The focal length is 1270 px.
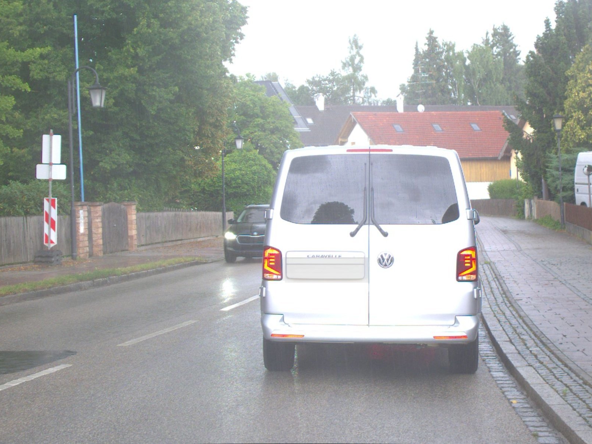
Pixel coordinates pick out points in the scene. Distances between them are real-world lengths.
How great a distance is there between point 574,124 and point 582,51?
11.4 ft

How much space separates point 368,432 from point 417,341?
6.03 feet

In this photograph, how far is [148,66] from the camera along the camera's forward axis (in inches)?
1371

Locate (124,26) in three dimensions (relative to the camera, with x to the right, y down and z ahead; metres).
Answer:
(-5.19, -5.86, 38.21)

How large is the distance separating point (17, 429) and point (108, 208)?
83.4 ft

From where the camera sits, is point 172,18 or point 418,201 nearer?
point 418,201

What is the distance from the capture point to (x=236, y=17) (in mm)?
43855

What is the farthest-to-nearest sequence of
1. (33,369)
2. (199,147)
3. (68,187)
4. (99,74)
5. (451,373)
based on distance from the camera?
(199,147) → (99,74) → (68,187) → (33,369) → (451,373)

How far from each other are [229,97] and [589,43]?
18.1m

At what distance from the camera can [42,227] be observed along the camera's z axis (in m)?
27.8

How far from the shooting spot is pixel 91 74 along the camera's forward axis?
35.6 metres

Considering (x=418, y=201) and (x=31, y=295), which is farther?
(x=31, y=295)

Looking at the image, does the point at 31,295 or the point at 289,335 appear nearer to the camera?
the point at 289,335

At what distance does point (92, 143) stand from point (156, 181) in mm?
5933

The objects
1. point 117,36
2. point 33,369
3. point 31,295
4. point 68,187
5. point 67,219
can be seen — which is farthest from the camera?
point 117,36

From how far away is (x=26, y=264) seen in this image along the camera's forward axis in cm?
2653

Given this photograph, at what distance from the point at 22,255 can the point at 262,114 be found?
51358 mm

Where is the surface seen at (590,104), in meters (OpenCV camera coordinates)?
(11.35, -4.51, 48.93)

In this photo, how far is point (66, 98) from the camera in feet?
119

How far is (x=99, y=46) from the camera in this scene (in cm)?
3873

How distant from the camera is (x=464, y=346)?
10.0 m

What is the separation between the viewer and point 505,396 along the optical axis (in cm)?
992

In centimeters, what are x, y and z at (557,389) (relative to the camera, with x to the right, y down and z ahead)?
(198, 126, 961)
